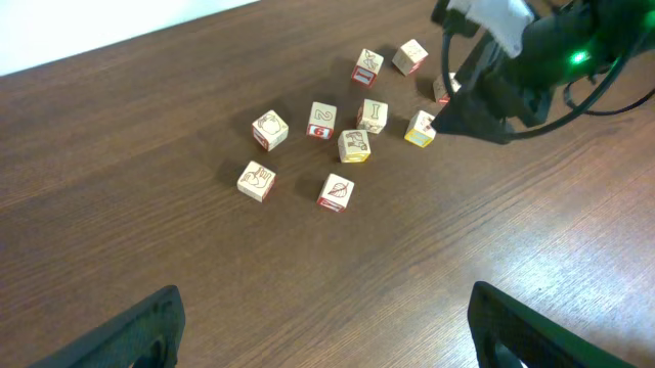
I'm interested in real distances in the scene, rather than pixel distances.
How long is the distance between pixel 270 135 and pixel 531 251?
1.196 ft

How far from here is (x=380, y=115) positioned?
0.41 m

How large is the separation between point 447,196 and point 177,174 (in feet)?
1.08

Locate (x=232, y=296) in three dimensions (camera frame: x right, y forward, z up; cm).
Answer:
(-9.9, 34.5, -11.7)

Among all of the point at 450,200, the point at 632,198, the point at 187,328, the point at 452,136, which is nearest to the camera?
the point at 187,328

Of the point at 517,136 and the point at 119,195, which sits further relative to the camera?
the point at 119,195

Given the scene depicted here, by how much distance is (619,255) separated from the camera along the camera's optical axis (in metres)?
0.46

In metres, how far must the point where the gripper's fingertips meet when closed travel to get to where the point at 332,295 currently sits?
0.28

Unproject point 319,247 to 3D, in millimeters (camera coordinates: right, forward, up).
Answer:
(-10, 378, -72)

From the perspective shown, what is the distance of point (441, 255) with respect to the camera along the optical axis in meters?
0.40

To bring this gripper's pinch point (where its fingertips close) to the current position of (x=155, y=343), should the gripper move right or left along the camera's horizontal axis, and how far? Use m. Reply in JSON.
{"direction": "left", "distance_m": 0.041}

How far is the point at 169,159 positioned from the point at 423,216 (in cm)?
30.8

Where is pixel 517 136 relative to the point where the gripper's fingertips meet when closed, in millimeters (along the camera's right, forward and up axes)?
(171, 202, 77)

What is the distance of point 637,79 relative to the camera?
0.58 meters

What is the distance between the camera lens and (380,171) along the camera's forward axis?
42.3cm

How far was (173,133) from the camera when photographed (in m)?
0.39

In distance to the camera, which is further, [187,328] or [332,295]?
[332,295]

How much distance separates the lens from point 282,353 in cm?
33.8

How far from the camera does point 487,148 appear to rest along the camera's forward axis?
46.7 cm

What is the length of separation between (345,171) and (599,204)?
0.38m

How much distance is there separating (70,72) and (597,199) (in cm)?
71.7

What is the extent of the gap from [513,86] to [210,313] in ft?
1.14

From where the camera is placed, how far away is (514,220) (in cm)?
44.0

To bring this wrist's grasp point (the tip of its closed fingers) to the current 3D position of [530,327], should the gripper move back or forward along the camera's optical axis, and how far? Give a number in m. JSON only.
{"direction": "back", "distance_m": 0.025}

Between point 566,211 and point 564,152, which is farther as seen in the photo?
point 564,152

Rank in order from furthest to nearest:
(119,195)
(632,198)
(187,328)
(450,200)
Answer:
(632,198) → (450,200) → (119,195) → (187,328)

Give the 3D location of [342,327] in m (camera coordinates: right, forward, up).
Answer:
(0.015, 0.356, -0.154)
